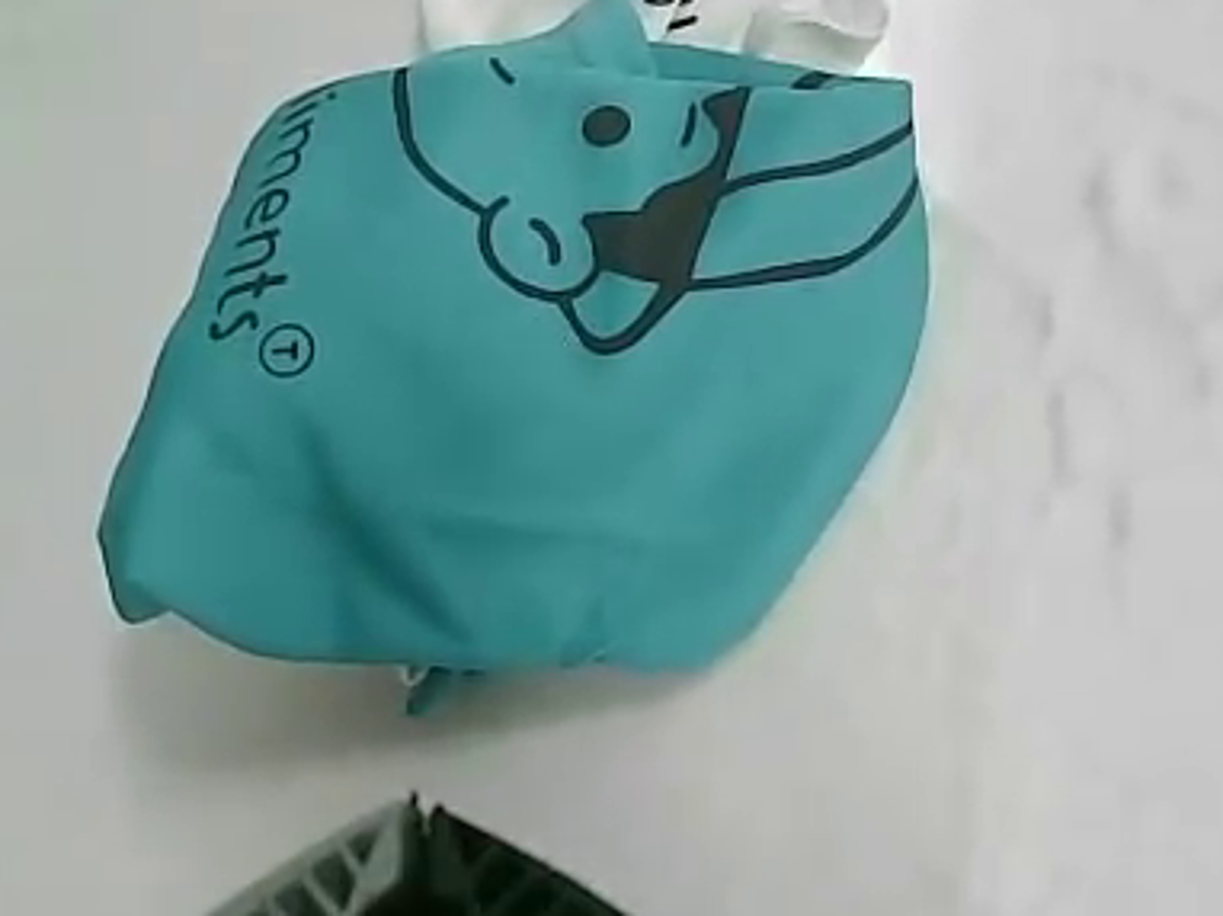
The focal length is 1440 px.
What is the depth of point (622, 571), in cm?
29.6
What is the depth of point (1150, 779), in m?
0.254
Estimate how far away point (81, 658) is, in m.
0.411
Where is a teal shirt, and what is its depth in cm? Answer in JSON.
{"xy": [539, 414], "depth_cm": 29.4}
